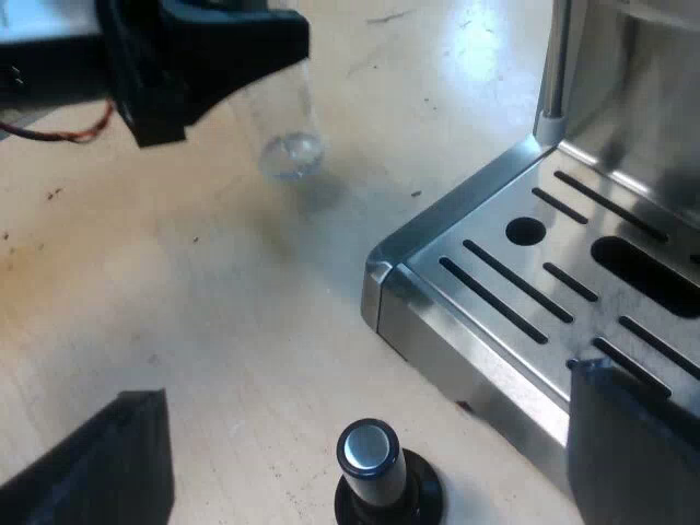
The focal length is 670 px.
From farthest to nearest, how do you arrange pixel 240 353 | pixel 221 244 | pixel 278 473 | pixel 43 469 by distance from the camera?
1. pixel 221 244
2. pixel 240 353
3. pixel 278 473
4. pixel 43 469

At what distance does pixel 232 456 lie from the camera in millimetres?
341

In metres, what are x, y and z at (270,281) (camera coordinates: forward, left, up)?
(0.408, 0.054, -0.004)

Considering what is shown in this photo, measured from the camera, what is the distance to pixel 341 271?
0.403 meters

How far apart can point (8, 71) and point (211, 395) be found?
18.6 cm

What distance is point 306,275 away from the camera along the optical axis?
1.331ft

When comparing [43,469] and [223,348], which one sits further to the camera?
[223,348]

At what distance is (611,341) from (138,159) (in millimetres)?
369

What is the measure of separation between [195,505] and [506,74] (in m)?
0.356

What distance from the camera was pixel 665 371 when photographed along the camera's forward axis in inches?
10.60

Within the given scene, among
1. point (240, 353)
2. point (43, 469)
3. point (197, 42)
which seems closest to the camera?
point (43, 469)

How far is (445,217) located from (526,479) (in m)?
0.132

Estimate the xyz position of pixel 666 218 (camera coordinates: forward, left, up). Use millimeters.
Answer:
(315, -143, 26)

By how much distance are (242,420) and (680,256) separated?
22.8 centimetres

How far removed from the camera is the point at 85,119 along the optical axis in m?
0.545

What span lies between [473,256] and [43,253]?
303mm

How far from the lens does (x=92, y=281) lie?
1.425 ft

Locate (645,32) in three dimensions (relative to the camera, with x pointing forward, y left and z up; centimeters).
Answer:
(27.2, -11.5, 9.8)

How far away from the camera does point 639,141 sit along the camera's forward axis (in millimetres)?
310

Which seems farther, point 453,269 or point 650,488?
point 453,269

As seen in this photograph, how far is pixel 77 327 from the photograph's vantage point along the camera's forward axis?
0.413 metres

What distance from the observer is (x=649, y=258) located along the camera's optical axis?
0.304m

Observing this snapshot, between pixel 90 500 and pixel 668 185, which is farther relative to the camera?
pixel 668 185
